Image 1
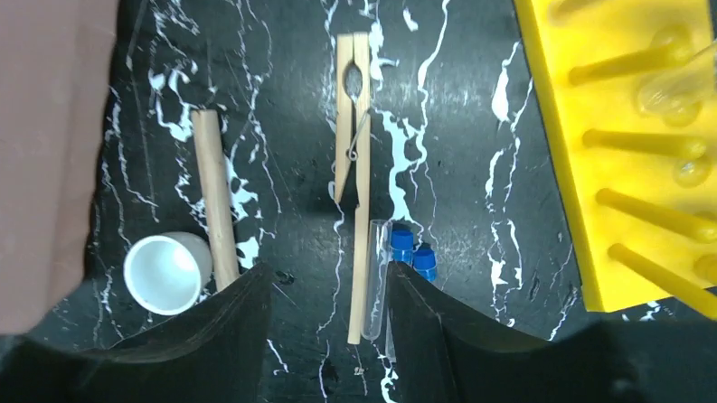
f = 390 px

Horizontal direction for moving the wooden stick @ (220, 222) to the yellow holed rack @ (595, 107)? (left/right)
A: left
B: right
B
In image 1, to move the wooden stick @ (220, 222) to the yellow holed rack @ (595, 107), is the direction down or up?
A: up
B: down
A
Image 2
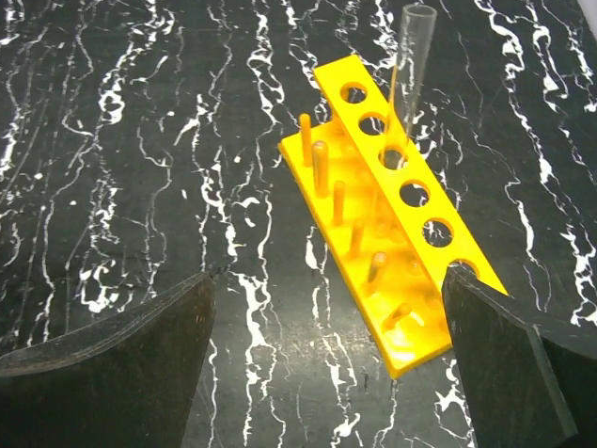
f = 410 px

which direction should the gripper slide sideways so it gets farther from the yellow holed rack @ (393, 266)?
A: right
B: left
B
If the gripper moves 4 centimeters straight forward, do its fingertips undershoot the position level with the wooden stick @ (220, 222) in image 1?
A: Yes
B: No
A
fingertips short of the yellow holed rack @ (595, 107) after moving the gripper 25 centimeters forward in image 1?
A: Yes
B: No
B
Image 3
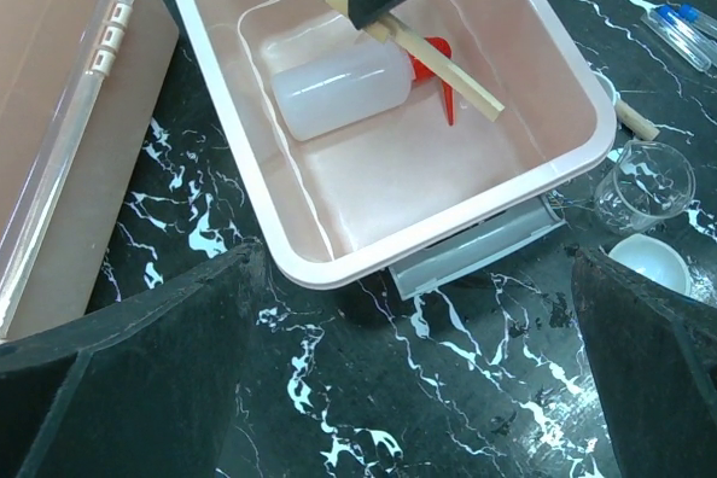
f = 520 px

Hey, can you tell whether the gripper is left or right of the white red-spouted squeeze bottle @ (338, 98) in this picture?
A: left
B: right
B
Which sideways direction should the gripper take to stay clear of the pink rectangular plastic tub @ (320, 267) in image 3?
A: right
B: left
A
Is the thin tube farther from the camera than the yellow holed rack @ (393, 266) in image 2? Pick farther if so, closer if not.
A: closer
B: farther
A
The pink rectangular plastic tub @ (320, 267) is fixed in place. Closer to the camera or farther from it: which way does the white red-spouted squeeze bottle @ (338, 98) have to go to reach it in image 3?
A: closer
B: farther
A
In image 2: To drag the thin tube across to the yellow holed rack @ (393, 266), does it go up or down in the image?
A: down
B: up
A
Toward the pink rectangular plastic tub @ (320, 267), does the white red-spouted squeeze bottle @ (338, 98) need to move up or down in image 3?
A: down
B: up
A
